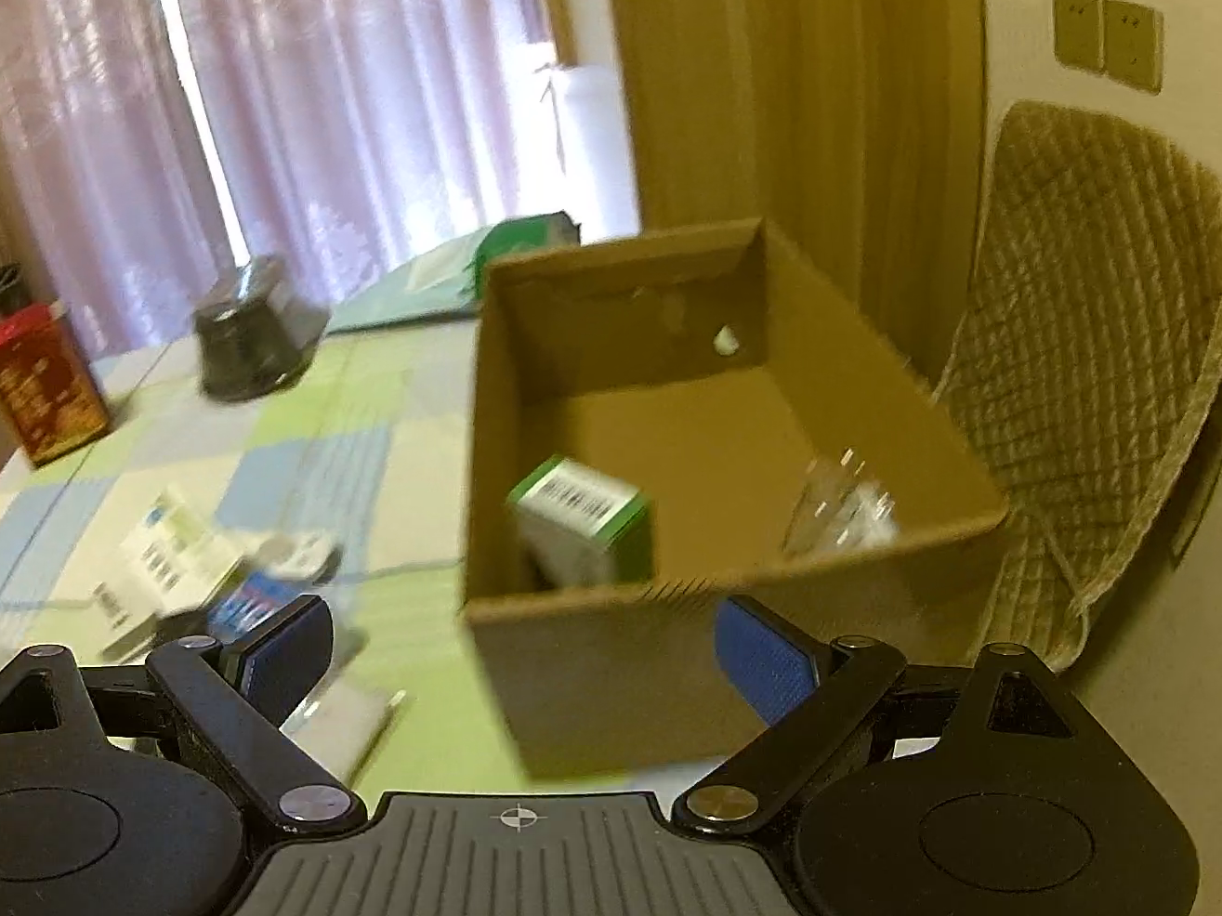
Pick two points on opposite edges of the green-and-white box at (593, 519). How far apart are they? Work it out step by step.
Physical size ≈ 5.9 cm
Edge pixels: (517, 527), (651, 513)
Apparent size = √((651 − 517)² + (527 − 513)²) = 135 px
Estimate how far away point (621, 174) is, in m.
0.835
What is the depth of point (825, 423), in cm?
42.3
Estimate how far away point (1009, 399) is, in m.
0.679
